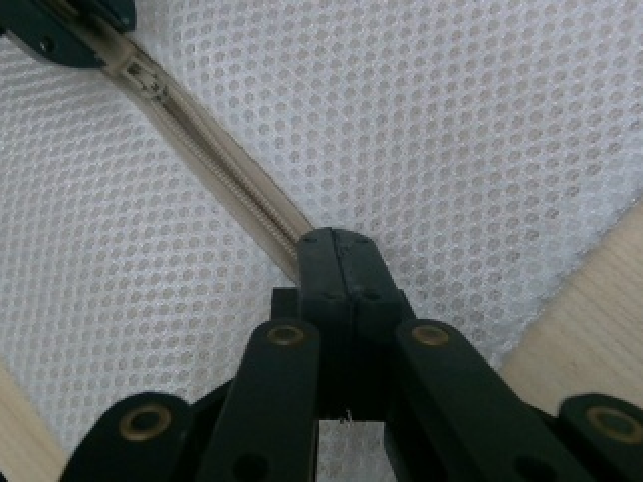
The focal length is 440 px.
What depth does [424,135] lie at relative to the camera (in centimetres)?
11.2

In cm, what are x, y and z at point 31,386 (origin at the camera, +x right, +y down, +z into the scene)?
(-8.3, 4.2, 11.9)

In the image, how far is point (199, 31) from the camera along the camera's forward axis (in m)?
0.122

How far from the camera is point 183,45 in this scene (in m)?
0.120

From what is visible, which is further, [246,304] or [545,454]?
[246,304]

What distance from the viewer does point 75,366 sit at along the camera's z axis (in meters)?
0.117

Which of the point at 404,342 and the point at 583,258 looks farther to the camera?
the point at 583,258

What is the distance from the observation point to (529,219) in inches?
4.26

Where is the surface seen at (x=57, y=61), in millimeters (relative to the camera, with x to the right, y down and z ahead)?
(-72, -49, 113)

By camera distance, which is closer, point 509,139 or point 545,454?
point 545,454

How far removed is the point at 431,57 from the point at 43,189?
0.351ft

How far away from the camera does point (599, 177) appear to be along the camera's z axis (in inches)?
4.21

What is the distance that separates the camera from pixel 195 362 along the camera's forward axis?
10.2 centimetres

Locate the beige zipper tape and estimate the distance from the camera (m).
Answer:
[220, 159], 0.102 m

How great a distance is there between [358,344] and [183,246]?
5.1cm

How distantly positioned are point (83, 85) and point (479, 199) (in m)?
0.105

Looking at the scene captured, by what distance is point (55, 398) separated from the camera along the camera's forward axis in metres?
0.117

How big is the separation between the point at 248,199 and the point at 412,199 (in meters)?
0.037
